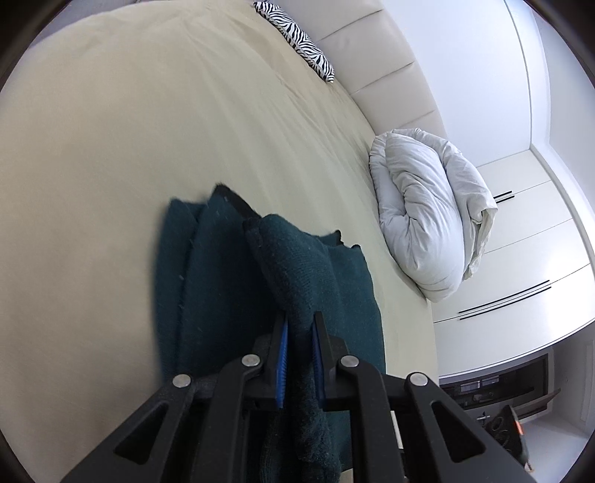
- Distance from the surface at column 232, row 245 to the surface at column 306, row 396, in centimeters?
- 11.1 centimeters
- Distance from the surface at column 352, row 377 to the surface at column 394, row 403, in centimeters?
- 1.8 centimeters
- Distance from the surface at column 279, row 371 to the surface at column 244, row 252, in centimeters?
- 10.4 centimeters
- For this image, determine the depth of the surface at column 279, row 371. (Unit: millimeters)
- 75 millimeters
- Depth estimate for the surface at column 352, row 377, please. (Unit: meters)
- 0.069 meters
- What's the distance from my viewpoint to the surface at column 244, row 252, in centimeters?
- 16.4 centimeters
